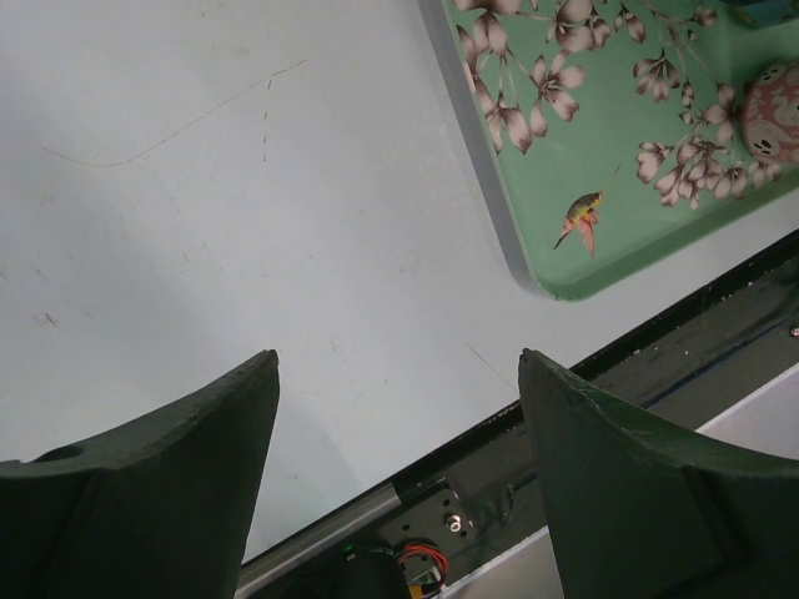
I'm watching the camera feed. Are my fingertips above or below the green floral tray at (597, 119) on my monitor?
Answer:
Below.
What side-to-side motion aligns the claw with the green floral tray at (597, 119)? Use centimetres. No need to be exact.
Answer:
right 15
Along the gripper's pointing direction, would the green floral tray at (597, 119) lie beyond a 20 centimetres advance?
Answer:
Yes.
